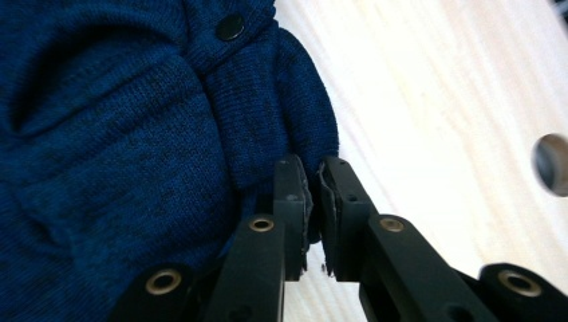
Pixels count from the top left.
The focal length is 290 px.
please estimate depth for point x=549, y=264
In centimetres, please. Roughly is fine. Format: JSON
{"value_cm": 21}

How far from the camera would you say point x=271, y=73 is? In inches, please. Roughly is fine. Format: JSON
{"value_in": 4}

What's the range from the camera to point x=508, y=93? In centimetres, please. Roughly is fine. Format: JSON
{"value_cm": 23}

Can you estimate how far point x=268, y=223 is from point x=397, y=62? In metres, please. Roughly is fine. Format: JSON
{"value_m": 0.18}

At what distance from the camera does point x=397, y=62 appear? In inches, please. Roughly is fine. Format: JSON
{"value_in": 8}

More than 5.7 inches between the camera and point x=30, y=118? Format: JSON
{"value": false}

